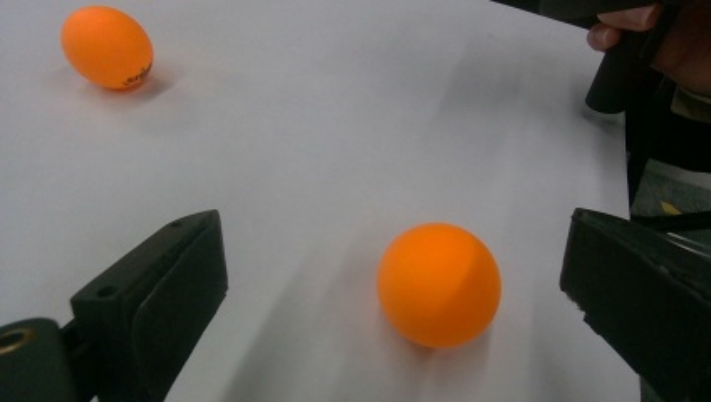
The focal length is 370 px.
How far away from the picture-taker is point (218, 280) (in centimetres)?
8.6

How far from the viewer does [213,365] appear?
11.7 cm

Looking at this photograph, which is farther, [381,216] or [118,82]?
[118,82]

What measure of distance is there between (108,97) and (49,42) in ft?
0.25

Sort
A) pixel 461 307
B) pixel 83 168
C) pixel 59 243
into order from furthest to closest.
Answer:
pixel 83 168 > pixel 59 243 > pixel 461 307

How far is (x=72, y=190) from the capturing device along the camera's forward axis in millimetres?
155

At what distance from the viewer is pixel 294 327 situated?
0.13 meters

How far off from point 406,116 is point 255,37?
130 millimetres

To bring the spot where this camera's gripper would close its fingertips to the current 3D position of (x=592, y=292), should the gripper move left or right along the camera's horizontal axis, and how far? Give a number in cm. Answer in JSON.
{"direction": "right", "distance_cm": 4.3}

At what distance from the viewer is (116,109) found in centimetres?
19.2

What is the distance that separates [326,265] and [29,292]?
0.10 m

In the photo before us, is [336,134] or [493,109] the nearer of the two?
[336,134]

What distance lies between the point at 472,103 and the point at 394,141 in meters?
0.07

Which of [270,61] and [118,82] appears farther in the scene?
[270,61]

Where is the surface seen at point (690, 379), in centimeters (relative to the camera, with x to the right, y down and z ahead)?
(5.6, 3.0, 6.1)

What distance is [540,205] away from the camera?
0.609 feet

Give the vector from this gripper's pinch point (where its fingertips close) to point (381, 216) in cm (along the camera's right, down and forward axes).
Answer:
(0.2, 0.0, 5.3)

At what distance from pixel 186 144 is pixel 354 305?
117mm

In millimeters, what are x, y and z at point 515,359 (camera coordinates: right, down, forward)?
(58, 57, 131)

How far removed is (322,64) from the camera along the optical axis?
0.817 ft

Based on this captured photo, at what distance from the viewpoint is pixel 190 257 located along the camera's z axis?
74 mm

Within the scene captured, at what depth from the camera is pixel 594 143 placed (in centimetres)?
22.9

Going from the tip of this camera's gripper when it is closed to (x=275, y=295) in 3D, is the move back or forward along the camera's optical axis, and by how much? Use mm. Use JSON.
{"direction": "forward", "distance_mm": 22}

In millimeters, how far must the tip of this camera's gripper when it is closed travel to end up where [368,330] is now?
43

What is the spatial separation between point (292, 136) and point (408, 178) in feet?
0.21

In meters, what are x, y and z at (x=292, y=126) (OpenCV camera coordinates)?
(-0.035, -0.041, 0.201)

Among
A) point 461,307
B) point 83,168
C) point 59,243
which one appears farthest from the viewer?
point 83,168
